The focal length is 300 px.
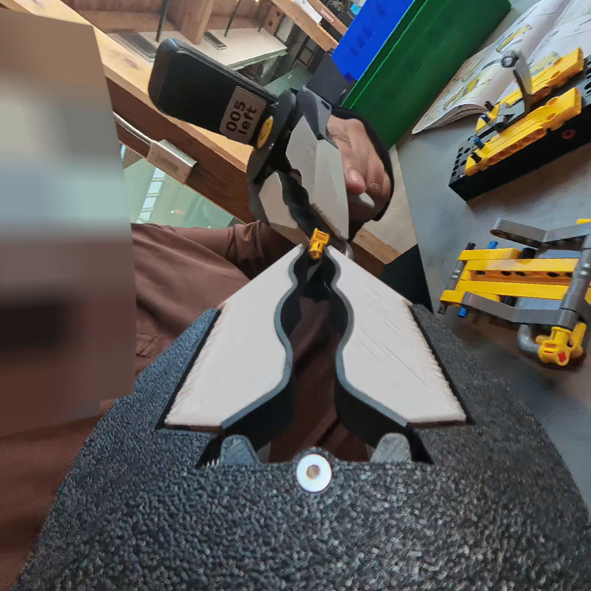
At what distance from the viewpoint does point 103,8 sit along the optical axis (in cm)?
353.4

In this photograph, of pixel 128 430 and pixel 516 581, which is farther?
pixel 128 430

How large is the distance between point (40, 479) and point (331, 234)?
0.28m

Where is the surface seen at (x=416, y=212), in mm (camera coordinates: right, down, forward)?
(139, -96, 329)

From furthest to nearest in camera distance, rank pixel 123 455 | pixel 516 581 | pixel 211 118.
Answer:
1. pixel 211 118
2. pixel 123 455
3. pixel 516 581

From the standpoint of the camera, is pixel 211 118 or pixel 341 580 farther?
pixel 211 118

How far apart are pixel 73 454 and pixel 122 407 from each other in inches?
9.97

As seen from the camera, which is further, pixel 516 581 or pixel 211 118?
pixel 211 118

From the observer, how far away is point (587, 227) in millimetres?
132

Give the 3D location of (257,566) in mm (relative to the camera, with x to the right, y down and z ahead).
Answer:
(-5, 37, 44)

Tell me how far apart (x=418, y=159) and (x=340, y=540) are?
17.77 inches

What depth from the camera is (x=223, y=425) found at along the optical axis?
66 millimetres

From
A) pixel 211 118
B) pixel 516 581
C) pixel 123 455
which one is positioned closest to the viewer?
pixel 516 581

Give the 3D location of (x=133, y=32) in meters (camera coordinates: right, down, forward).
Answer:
(-2.052, -3.381, 3.837)

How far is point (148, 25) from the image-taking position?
4.07 meters

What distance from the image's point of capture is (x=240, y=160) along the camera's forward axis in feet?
2.92

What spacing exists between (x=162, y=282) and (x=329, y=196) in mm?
301

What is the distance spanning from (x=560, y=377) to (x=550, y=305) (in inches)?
1.31

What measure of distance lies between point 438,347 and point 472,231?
0.20m

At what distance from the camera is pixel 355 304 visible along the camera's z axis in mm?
96

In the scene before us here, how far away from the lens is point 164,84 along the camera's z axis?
196 millimetres

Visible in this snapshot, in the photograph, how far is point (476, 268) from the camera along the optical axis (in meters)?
0.18

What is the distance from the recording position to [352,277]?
0.11 m
